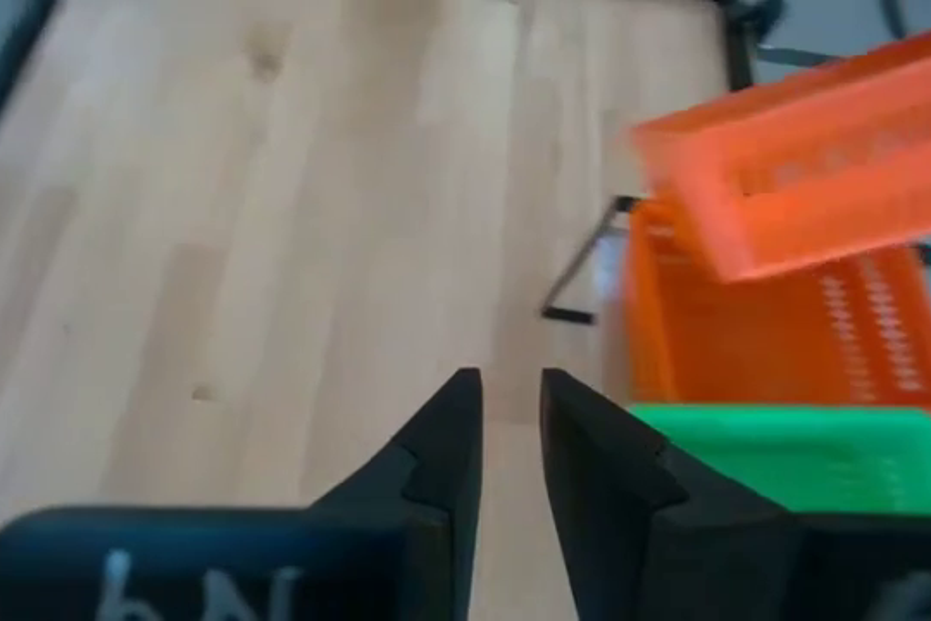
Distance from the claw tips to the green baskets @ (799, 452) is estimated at 245 mm.
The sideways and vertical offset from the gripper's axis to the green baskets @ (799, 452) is 165 mm right and 111 mm down.
